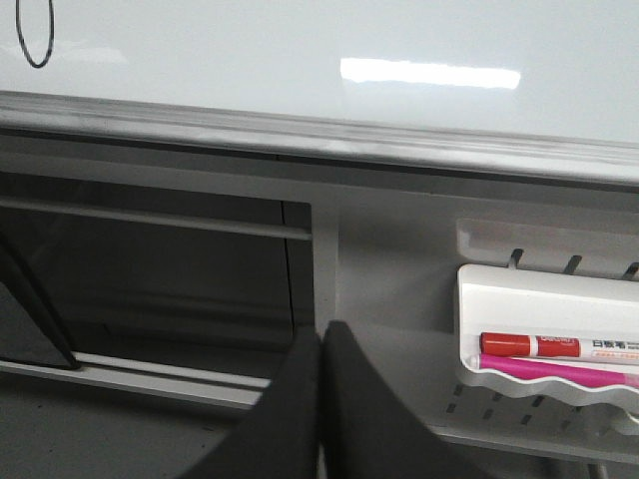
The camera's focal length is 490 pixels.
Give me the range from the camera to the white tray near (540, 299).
~14.3 in
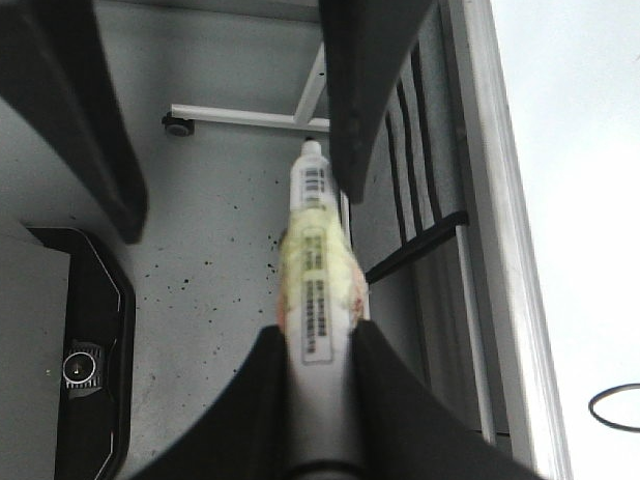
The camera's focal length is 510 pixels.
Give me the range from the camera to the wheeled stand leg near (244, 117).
~44.6 in
